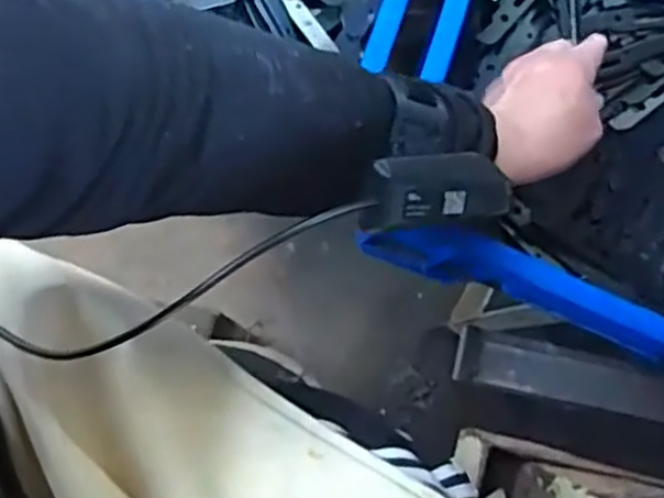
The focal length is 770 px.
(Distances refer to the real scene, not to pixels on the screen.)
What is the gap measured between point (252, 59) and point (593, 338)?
33.5 cm

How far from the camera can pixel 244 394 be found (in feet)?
1.301

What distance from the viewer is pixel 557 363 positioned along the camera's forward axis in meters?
0.526

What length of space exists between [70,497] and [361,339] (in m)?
0.915

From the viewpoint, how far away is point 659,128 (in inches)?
22.25

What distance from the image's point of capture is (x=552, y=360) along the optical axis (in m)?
0.526

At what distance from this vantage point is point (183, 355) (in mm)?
390

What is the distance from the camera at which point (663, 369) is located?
1.691ft

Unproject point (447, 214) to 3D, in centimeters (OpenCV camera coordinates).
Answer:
(5.2, -1.6, 34.7)

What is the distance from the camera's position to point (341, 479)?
0.386 metres

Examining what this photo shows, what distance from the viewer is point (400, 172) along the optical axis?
13.30 inches

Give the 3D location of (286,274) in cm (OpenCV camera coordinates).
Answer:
(-7.3, 3.7, 123.7)

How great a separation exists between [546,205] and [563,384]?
12.6 centimetres

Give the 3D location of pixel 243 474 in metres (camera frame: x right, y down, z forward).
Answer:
(-0.042, 0.105, 0.375)

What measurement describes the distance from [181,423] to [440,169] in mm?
171

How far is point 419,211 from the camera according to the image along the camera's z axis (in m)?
0.342
